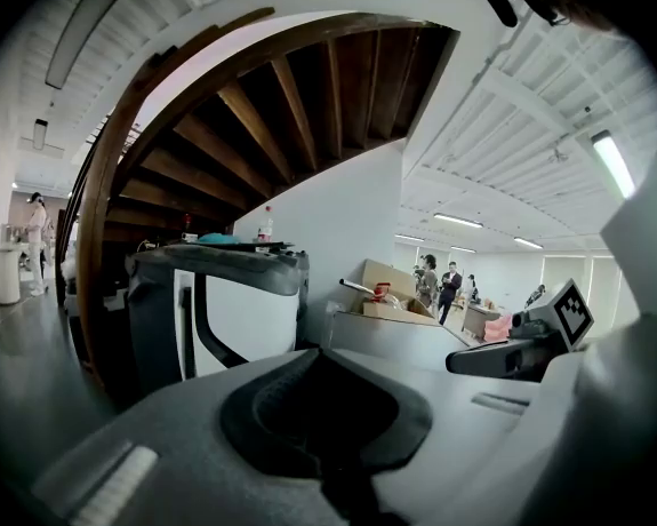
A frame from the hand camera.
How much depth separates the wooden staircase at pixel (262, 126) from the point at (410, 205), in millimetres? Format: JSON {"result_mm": 3006}
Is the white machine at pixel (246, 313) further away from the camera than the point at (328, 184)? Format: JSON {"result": false}
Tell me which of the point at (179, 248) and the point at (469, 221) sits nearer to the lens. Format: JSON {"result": "point at (179, 248)"}
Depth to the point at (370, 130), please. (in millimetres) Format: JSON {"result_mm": 1515}
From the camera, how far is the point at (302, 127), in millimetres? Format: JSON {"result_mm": 1025}
